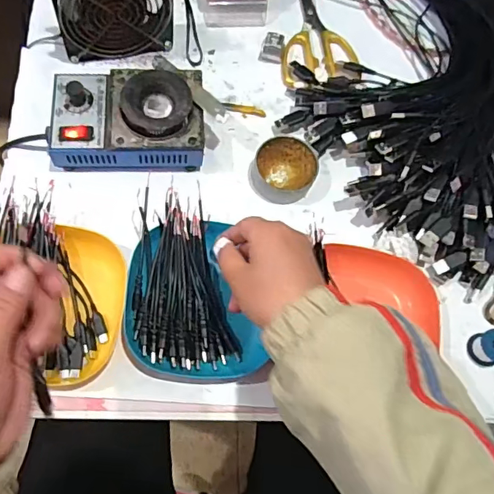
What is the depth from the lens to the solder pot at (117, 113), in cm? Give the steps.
Edge pixels: (50, 122), (205, 122)
Actual span across the view ≈ 15.5 cm
Span in the image = 205 - 50 = 155 px
Focal length ≈ 490 px
Distance from the camera = focal length * actual span / span in the image = 490 * 15.5 / 155 = 49.0 cm
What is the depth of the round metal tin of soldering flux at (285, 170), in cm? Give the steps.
Edge pixels: (283, 135), (283, 204)
Actual span across the view ≈ 7.1 cm
Span in the image = 204 - 135 = 69 px
Distance from the camera = focal length * actual span / span in the image = 490 * 7.1 / 69 = 50.4 cm
